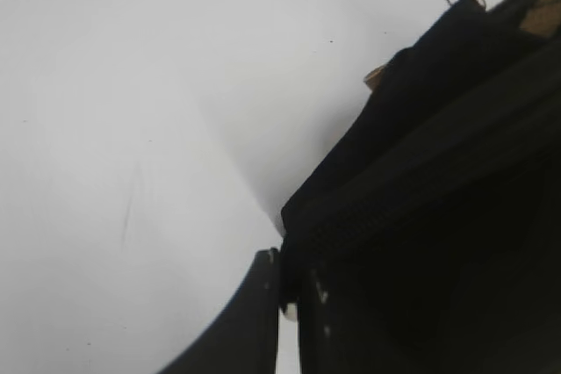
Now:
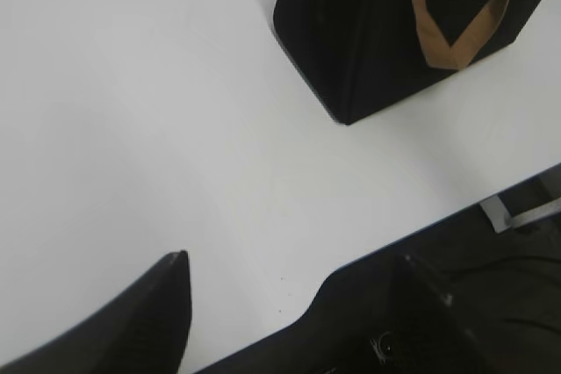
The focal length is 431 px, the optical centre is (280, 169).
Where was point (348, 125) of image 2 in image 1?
out of view
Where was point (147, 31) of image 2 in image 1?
[84, 231]
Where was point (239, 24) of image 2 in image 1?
[262, 192]
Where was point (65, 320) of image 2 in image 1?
out of view
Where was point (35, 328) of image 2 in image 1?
out of view
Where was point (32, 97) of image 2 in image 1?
out of view
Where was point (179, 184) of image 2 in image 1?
out of view
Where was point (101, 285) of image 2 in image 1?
out of view
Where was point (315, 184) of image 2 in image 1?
out of view
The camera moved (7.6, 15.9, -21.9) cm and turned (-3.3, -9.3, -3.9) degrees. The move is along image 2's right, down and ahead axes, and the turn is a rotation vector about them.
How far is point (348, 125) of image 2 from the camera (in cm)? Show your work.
Same point in image 1: out of view, so can't triangulate
Estimated depth ≈ 42.2 cm
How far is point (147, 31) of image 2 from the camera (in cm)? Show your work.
Same point in image 1: (84, 231)
Lens distortion: small
With the camera's turn undone = (84, 231) rotated by (3.3, 9.3, 3.9) degrees = (161, 193)
Disparity in y = 193 − 31 = 162 px
Pixels from centre = 193 − 169 = 24 px
Depth = (focal length × move down − pixels from centre × move ahead) / disparity = (431 × 15.9 − 24 × (-21.9)) / 162 = (6852.9 − (-525.6)) / 162 = 7378.5 / 162 = 45.5 cm
